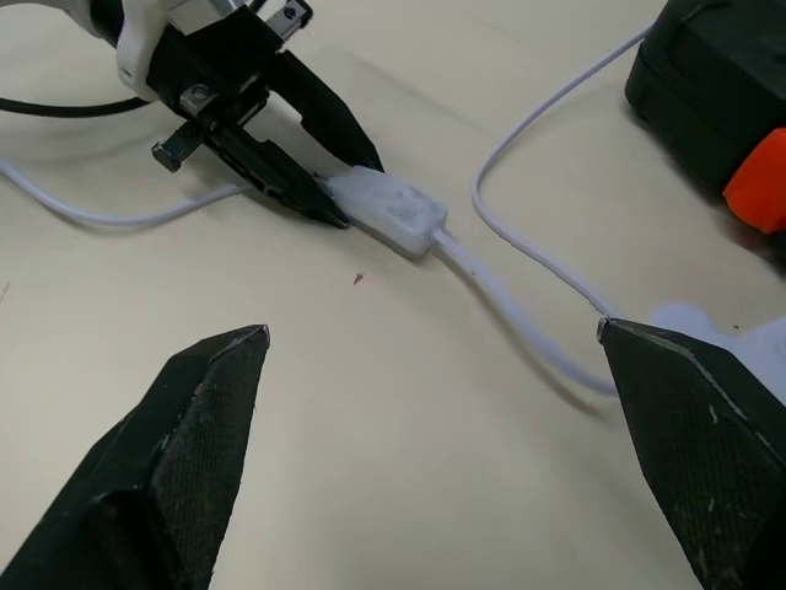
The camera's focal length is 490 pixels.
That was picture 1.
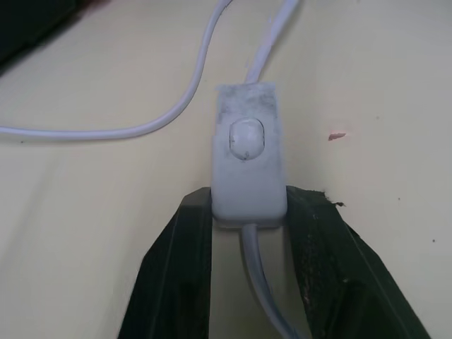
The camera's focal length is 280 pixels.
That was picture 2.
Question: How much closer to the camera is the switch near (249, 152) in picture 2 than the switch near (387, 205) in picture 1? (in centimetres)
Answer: 11.7 centimeters

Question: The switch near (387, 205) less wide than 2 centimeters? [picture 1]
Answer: No

